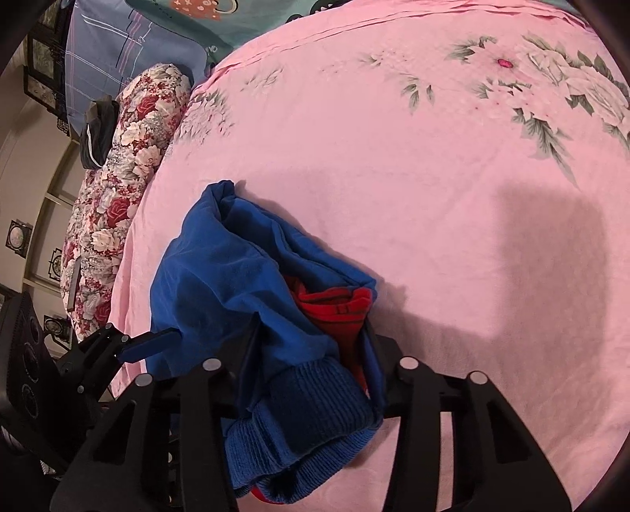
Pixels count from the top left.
Estimate how far pixel <201, 331> lies from pixel <277, 377> in the physical scene. I need it in cm. Round it. Just the number.
6
Next, the distance between pixel <340, 282> and pixel <128, 290>. I need it in cm. Round it. Just the number.
44
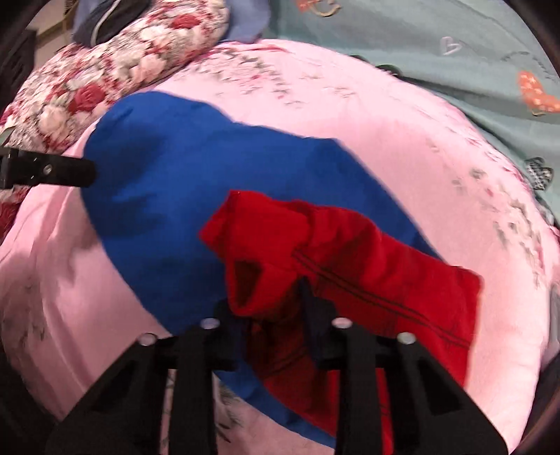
Estimate how far pixel <167, 267> lies from pixel <166, 345> in the physical scene. I need it in cm. Round it. Just the number.
8
Next, the distance between pixel <419, 141> and pixel <404, 231>. I need it in cm. Round it. Just the number.
20
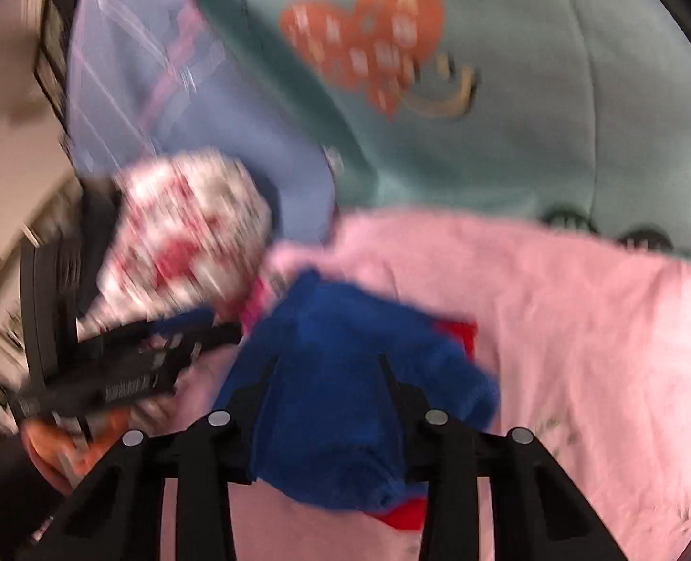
Estimate how far pixel <263, 405> lies from pixel <215, 168> in the physical scene. I need it in cm. Round it. Just the number.
31
Next, the distance between pixel <340, 314> and pixel <517, 303>. I need it in cm. Round it. Just the number.
15
